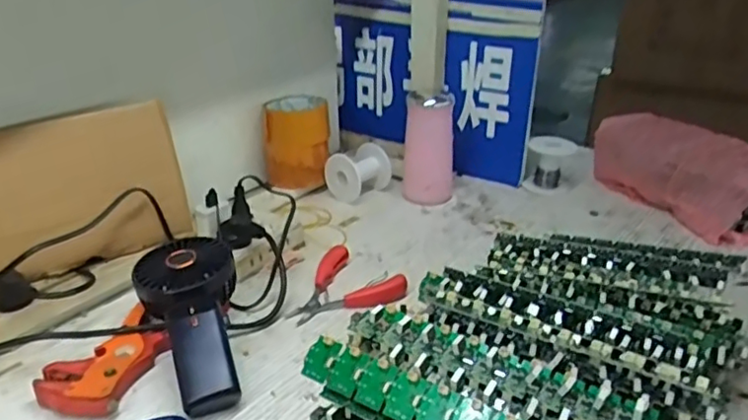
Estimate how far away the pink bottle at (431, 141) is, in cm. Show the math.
Endpoints: (429, 96), (427, 205)
Physical size ≈ 14.3 cm
Apparent size = √((429 − 427)² + (205 − 96)²) = 109 px
Focal length ≈ 620 px
Depth = focal length × physical size / apparent size = 620 × 14.3 / 109 = 81.3 cm
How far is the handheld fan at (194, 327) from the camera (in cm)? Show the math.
Endpoints: (168, 242), (233, 406)
Physical size ≈ 15.2 cm
Apparent size = √((233 − 168)² + (406 − 242)²) = 176 px
Depth = focal length × physical size / apparent size = 620 × 15.2 / 176 = 53.5 cm
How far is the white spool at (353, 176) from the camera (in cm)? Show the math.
Endpoints: (326, 185), (388, 158)
Physical size ≈ 9.1 cm
Apparent size = √((388 − 326)² + (185 − 158)²) = 68 px
Depth = focal length × physical size / apparent size = 620 × 9.1 / 68 = 83.0 cm
